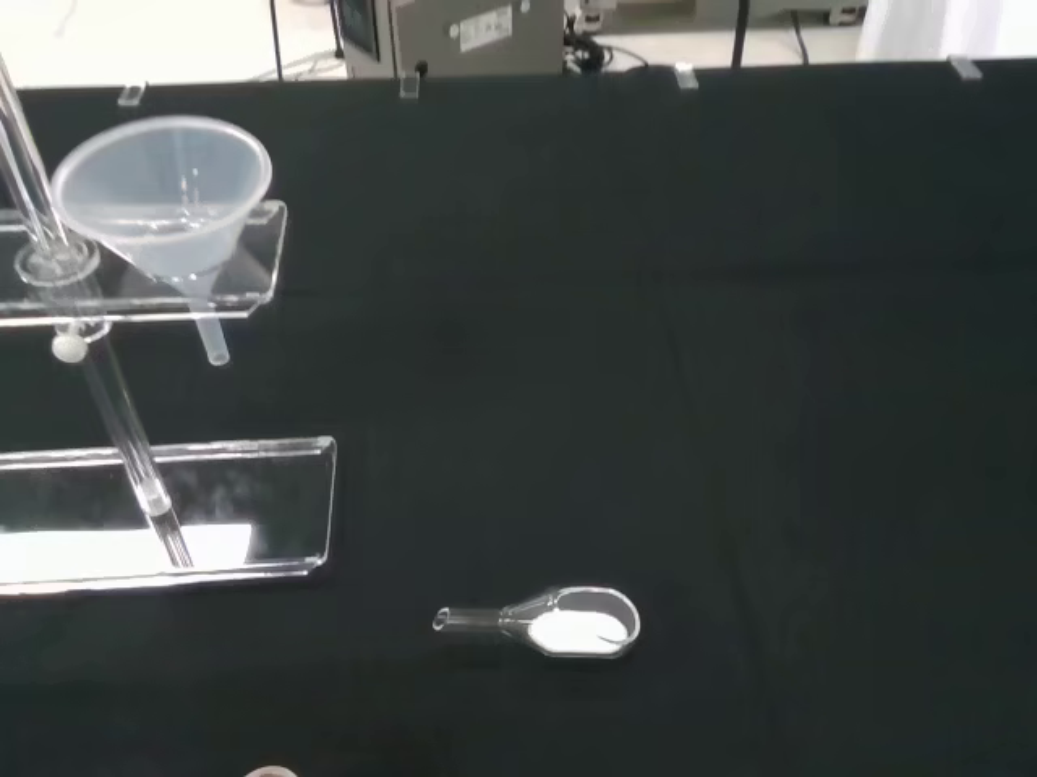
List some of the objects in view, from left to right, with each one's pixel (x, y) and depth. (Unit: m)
- clear acrylic funnel stand: [130, 513]; 0.578 m
- metal clip: [130, 96]; 0.946 m
- translucent plastic funnel: [174, 196]; 0.458 m
- metal clip: [410, 81]; 0.968 m
- gray metal box: [454, 38]; 1.711 m
- white powder: [558, 632]; 0.514 m
- clear glass scoop: [584, 622]; 0.517 m
- metal clip: [684, 73]; 0.988 m
- metal clip: [963, 65]; 1.002 m

